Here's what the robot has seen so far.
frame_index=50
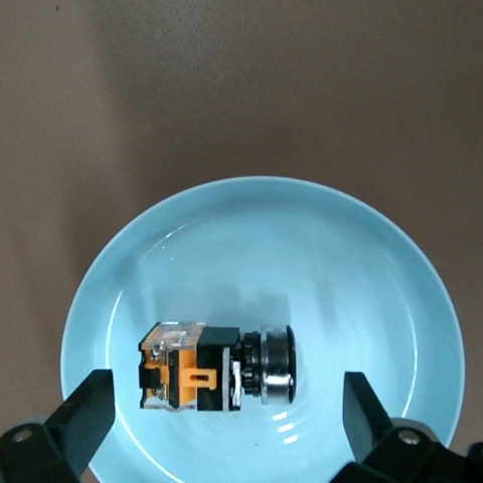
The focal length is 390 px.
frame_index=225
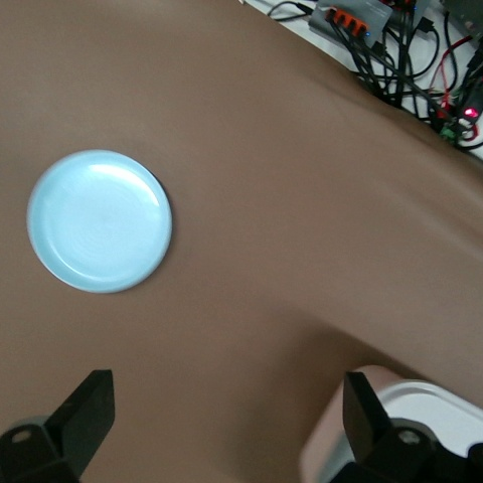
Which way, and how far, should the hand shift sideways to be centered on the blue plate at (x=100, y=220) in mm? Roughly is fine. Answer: 196mm left
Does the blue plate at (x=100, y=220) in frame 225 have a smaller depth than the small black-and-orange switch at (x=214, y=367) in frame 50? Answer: no
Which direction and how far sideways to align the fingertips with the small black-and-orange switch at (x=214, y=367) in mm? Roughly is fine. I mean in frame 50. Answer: 5mm left
